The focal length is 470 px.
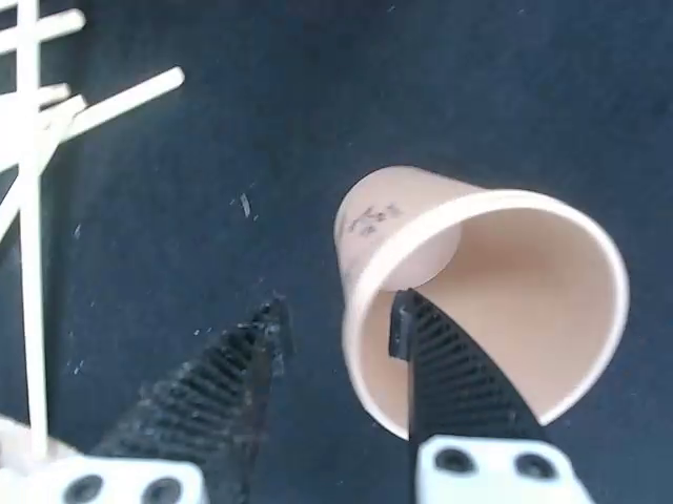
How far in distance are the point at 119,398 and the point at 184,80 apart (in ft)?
0.45

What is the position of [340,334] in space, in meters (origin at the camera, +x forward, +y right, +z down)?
(0.218, -0.004, 0.038)

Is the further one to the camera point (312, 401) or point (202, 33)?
point (312, 401)

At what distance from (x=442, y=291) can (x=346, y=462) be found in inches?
4.18

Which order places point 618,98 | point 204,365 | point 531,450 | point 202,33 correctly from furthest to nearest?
point 618,98
point 202,33
point 204,365
point 531,450

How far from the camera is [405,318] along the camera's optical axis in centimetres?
12.4

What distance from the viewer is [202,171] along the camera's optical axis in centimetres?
18.5

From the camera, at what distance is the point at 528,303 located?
0.16 meters

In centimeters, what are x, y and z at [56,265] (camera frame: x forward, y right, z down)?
(18.7, -11.4, 0.5)

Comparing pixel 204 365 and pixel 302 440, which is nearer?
pixel 204 365

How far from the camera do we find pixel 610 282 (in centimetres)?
12.8

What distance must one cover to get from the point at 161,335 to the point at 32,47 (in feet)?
0.38

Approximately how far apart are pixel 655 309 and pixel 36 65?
294 millimetres

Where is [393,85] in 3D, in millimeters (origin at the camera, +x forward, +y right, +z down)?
(187, 18, -66)

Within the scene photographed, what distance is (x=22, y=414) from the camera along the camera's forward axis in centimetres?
20.3

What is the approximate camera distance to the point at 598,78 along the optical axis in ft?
0.66

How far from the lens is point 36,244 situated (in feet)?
0.60

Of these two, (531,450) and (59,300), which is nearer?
(531,450)

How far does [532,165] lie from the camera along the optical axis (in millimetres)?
208

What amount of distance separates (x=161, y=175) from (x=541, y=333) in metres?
0.15

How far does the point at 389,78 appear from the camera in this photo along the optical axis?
186 millimetres

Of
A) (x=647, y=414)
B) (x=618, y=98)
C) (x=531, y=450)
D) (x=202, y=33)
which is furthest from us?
(x=647, y=414)

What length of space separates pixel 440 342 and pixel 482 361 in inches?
0.43
